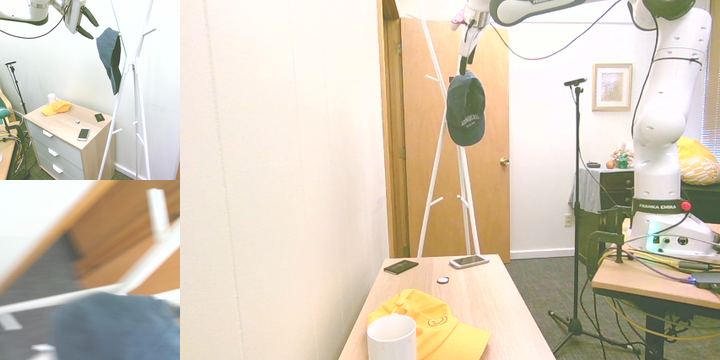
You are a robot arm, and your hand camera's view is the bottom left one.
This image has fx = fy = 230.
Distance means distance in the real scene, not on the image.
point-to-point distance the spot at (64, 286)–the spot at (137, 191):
2.3 ft
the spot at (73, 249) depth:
5.0 ft
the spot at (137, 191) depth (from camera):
4.4 ft
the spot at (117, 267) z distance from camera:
4.5 ft
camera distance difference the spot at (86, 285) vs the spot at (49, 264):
0.7 ft
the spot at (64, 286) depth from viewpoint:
4.3 ft
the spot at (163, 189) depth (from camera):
4.1 ft
